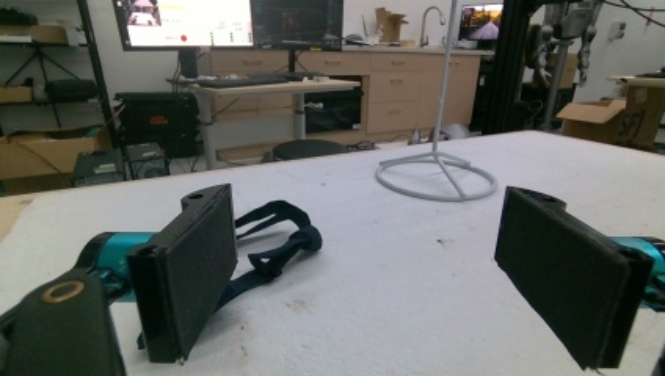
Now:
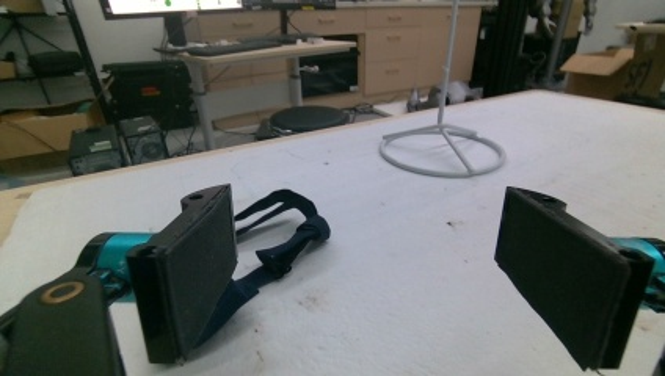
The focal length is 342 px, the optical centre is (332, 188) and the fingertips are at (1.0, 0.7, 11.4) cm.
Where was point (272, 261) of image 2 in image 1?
[263, 265]
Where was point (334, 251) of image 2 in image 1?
[325, 261]
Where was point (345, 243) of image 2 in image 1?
[336, 254]
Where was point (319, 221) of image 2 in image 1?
[311, 230]
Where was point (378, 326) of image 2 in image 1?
[363, 329]
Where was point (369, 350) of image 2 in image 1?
[353, 350]
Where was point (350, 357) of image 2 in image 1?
[334, 356]
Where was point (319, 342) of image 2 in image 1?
[303, 341]
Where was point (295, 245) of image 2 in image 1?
[288, 250]
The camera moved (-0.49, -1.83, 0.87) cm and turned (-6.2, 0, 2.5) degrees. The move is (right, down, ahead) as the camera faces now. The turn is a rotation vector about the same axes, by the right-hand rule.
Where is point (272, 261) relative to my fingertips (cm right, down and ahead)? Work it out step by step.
In image 1: (263, 265)
Lens distortion: small
Corrected for the turn = (263, 265) rotated by (6.2, 0, -2.5) degrees = (267, 230)
Parallax in y = 230 - 261 = -31 px
Pixels from centre = 230 - 188 = 42 px
Depth = (focal length * move down - pixels from centre * move ahead) / parallax = (342 * (-1.83) - 42 * 0.87) / (-31) = (-625.86 - 36.54) / (-31) = -662.4 / (-31) = 21.4 cm
Right of the camera = (x - centre x) * depth / focal length = (272 - 332) * 21.4 / 342 = -3.8 cm
Down from the camera = (y - centre y) * depth / focal length = (261 - 188) * 21.4 / 342 = 4.6 cm
From the fingertips = (right, down, depth) - fingertips = (-3.8, 4.6, 21.4) - (1.0, 0.7, 11.4) = (-4.8, 3.9, 10.0) cm
Between the fingers? no
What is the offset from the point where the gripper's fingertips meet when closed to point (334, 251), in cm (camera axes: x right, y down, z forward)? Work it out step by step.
In image 1: (325, 261)
Lens distortion: small
Corrected for the turn = (325, 261) rotated by (6.2, 0, -2.5) degrees = (327, 223)
Parallax in y = 223 - 251 = -28 px
Pixels from centre = 223 - 188 = 35 px
Depth = (focal length * move down - pixels from centre * move ahead) / parallax = (342 * (-1.83) - 35 * 0.87) / (-28) = (-625.86 - 30.45) / (-28) = -656.31 / (-28) = 23.4 cm
Right of the camera = (x - centre x) * depth / focal length = (334 - 332) * 23.4 / 342 = 0.1 cm
Down from the camera = (y - centre y) * depth / focal length = (251 - 188) * 23.4 / 342 = 4.3 cm
From the fingertips = (right, down, depth) - fingertips = (0.1, 4.3, 23.4) - (1.0, 0.7, 11.4) = (-0.9, 3.6, 12.0) cm
Between the fingers? no
